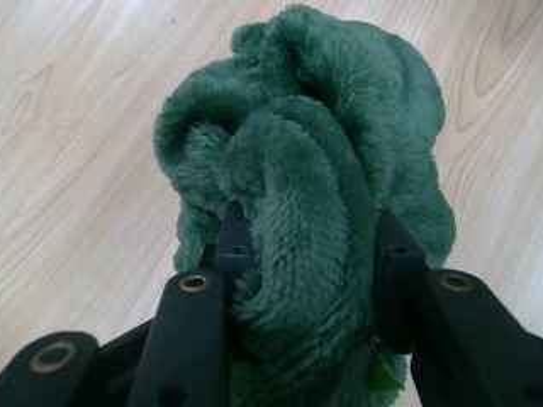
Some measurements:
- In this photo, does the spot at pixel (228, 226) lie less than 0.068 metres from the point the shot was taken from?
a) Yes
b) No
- b
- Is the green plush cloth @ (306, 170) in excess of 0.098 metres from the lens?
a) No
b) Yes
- a
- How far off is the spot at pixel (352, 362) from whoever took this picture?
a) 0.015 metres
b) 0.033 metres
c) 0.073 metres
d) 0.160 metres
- c
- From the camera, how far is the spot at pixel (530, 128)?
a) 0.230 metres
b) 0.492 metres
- a
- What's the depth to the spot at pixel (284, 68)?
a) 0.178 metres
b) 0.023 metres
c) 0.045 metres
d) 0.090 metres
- d
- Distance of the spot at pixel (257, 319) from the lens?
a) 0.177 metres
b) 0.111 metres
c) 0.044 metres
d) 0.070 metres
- d
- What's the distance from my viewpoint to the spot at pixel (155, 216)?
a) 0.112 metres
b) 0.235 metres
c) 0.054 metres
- b
